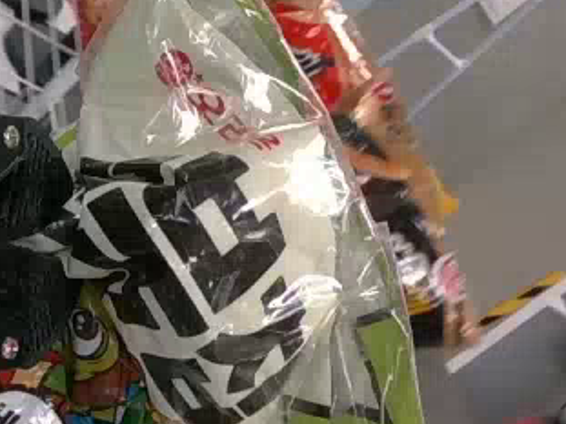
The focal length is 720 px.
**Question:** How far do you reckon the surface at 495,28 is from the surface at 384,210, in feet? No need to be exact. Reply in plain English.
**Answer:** Estimated: 5 ft.

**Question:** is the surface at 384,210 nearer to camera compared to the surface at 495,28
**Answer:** yep

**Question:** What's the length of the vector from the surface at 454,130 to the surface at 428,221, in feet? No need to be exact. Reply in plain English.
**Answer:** It comes to 4 ft.

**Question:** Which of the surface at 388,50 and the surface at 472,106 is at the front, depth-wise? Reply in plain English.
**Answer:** The surface at 472,106.

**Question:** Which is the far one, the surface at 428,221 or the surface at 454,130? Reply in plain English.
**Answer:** The surface at 454,130 lies farther out.

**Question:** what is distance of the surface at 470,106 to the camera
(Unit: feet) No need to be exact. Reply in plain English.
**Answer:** Close to 5 ft.

